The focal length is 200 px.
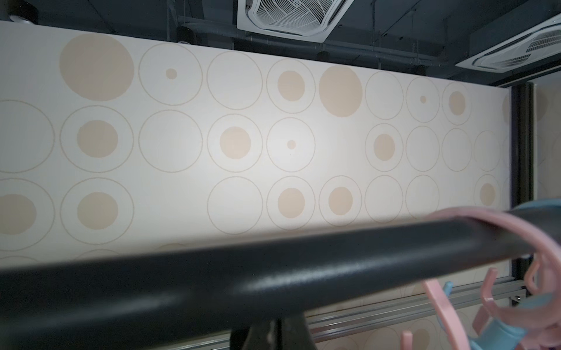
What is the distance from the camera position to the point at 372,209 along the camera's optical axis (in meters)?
0.445

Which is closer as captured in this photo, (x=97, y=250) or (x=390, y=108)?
(x=97, y=250)

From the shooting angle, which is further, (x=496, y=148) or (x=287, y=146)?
(x=496, y=148)

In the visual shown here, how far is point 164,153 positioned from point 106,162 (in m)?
0.087

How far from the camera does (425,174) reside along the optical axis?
0.479 m

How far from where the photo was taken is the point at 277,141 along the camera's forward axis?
1.283 feet

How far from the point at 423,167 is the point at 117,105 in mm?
647

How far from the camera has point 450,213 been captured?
0.086m

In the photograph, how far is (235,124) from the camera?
37.2cm

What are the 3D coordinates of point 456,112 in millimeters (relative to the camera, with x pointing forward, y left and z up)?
(501, -456, 149)

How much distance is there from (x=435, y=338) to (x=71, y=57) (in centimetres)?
94.5

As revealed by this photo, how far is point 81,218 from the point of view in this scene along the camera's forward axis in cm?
31.5

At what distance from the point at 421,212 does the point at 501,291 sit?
326mm

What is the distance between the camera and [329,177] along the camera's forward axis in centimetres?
41.9

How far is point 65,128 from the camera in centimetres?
31.0

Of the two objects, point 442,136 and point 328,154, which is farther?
point 442,136

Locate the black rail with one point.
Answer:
[212, 282]

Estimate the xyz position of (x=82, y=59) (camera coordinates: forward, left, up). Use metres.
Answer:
(0.315, 0.315, 0.174)
